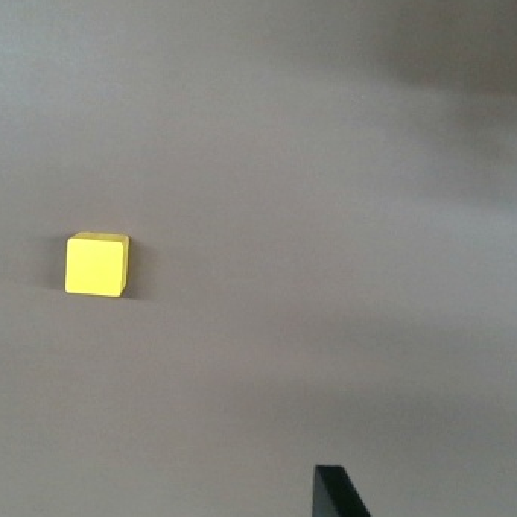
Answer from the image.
Prompt: How far is the yellow block from me, looking through this camera in meters? Round it.
Response: 0.51 m

Prompt: What's the actual width across the yellow block in meters? Round it.
Response: 0.06 m

